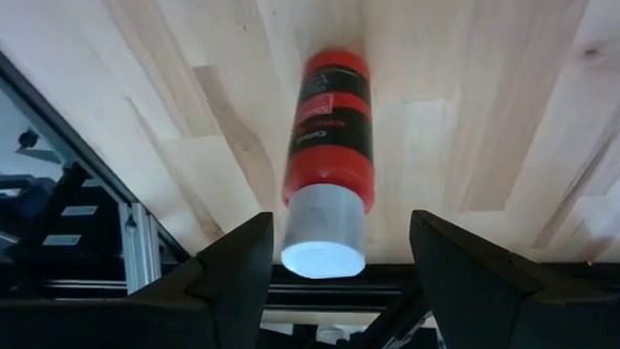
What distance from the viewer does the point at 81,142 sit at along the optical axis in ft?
0.75

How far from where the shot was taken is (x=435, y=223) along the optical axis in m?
0.09

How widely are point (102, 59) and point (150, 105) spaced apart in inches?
1.30

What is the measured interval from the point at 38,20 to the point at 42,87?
4.6 centimetres

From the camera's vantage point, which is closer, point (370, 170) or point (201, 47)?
point (370, 170)

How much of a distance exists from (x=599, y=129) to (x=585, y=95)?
0.094 feet

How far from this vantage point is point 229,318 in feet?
0.21

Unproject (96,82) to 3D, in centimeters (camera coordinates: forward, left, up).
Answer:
(18.9, 11.7, 5.0)

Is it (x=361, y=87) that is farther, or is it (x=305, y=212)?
(x=361, y=87)

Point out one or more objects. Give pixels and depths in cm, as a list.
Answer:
- upright red bottle (330,162): 12.1 cm

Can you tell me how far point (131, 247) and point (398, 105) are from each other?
0.776 ft

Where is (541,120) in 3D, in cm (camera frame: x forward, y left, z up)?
(18.0, -12.4, 2.9)

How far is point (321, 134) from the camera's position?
0.13 metres

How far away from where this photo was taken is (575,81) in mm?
161

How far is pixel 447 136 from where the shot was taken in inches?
7.69

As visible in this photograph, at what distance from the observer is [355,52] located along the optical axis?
6.35 inches

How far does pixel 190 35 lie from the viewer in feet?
0.53

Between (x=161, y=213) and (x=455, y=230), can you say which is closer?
(x=455, y=230)
